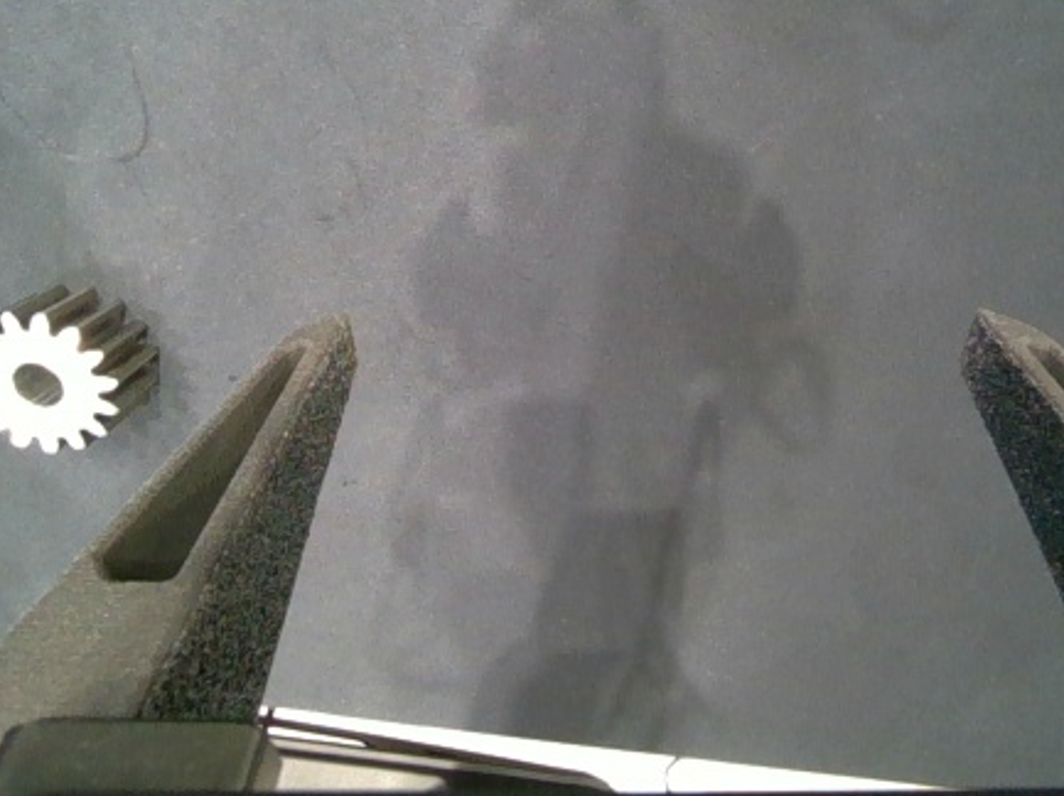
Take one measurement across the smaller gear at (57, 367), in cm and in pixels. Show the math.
Real span ≈ 4.9 cm
Endpoints: (24, 300), (92, 436)
Apparent span = sqrt((92 - 24)^2 + (436 - 300)^2) = 152 px
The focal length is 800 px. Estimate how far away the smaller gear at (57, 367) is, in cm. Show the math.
Distance = focal length * real span / apparent span = 800 * 4.9 / 152 = 25.8 cm
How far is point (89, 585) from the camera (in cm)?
7.6
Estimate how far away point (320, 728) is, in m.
0.43
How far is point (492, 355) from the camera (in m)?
0.29
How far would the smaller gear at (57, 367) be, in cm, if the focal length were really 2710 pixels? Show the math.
Distance = focal length * real span / apparent span = 2710 * 4.9 / 152 = 87.4 cm
